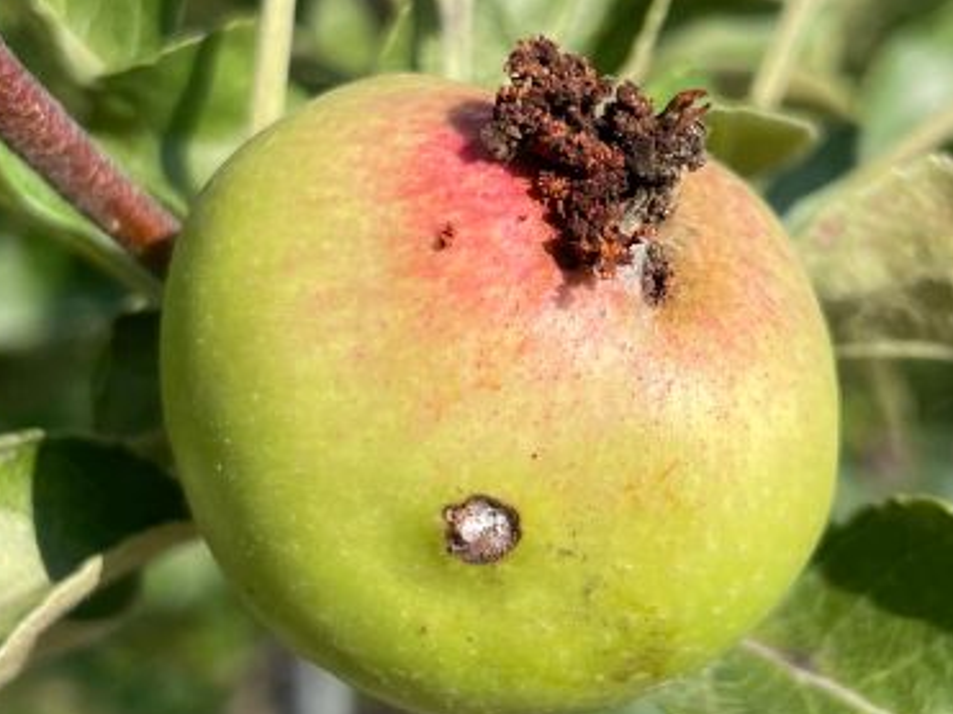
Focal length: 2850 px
Input: Find the distance between the brown frass clump and the camera. I need it in mm. A rough figure will do.
Output: about 195 mm
Input: Could you check if the twig at (3, 86) is closer to the camera than 300 mm?
Output: yes
Input: Which has more distance from the camera: point (409, 39) or point (445, 170)?
Output: point (409, 39)
Input: Could you estimate how far the apple at (491, 409) is from the camera? I need it in mm. A rough figure will do.
Output: about 189 mm
